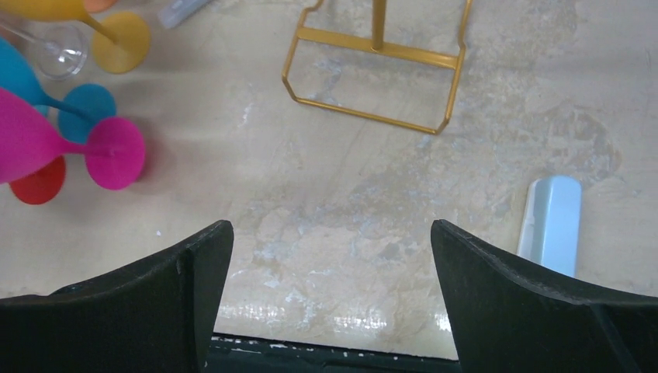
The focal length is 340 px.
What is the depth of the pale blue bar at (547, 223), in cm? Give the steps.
Physical span ≈ 4.6 cm
Edge pixels: (523, 220), (580, 228)
Apparent span = sqrt((580 - 523)^2 + (228 - 220)^2) = 58 px
Depth = focal length * physical span / apparent span = 340 * 4.6 / 58 = 27.0 cm
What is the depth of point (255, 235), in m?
0.350
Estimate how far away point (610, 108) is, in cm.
31.2
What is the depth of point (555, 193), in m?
0.277
